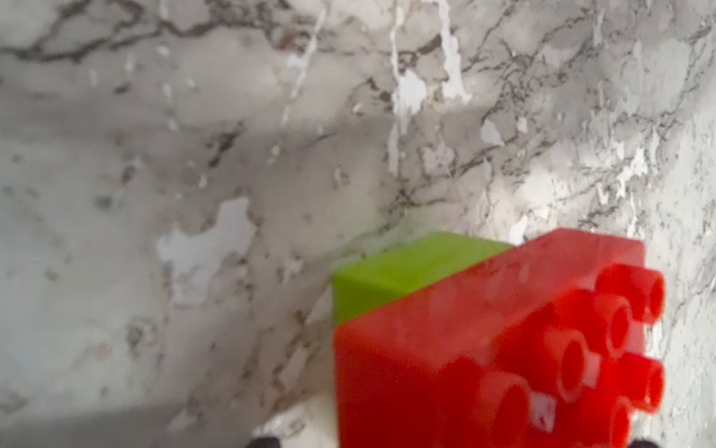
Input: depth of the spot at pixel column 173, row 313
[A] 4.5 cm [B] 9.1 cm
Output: B
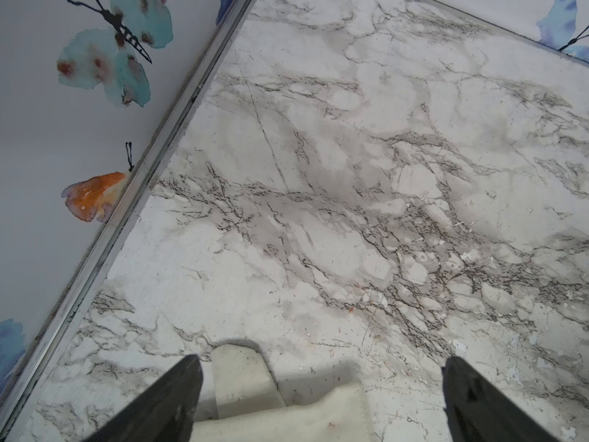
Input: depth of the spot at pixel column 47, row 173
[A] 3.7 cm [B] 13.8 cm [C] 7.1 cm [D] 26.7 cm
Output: D
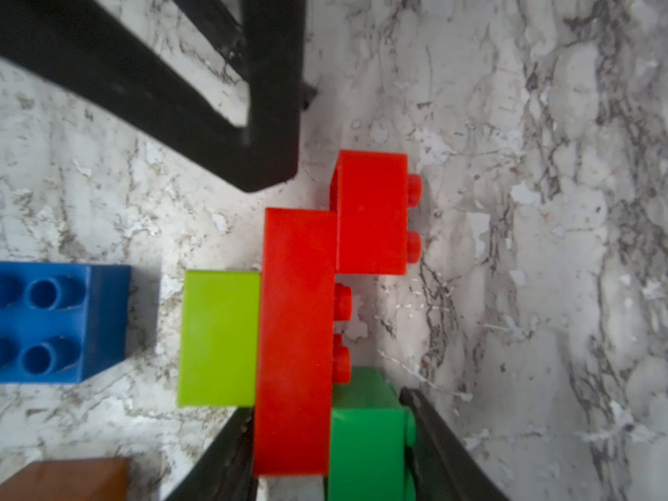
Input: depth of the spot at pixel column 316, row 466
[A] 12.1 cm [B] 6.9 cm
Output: B
